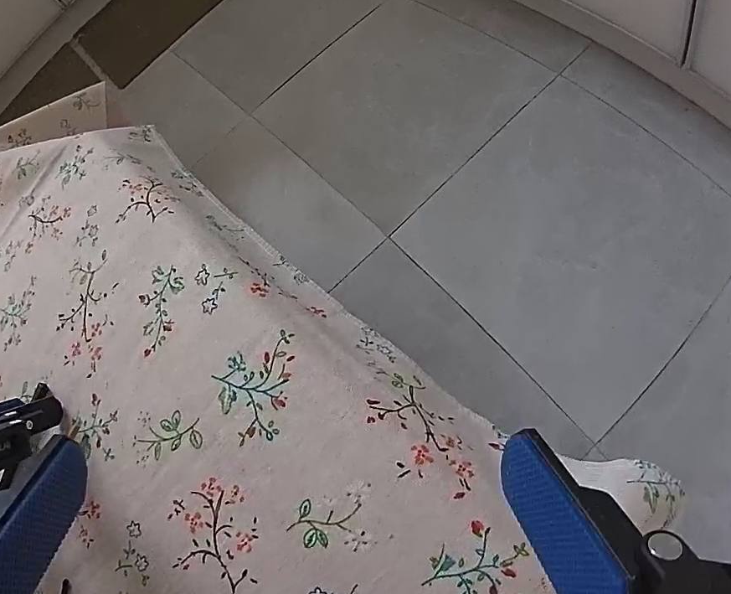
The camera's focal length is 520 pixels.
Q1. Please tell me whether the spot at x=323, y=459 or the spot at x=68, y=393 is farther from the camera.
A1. spot at x=68, y=393

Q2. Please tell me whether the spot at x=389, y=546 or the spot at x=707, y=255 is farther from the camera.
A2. spot at x=707, y=255

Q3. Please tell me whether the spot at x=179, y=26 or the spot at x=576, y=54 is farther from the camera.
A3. spot at x=179, y=26

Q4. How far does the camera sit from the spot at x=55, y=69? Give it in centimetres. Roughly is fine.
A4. 94

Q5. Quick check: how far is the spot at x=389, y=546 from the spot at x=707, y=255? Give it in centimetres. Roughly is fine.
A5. 44

